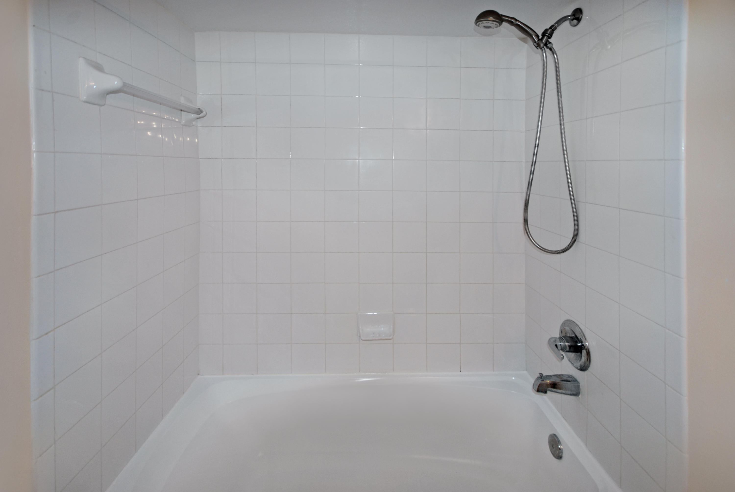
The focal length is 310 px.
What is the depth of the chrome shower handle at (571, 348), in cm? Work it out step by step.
Edge pixels: (549, 338), (588, 369)
Real size: about 18.7 cm
Size in pixels = sqrt((588 - 549)^2 + (369 - 338)^2) = 50 px
Distance from the camera = focal length * real size / size in pixels = 310 * 18.7 / 50 = 115.9 cm
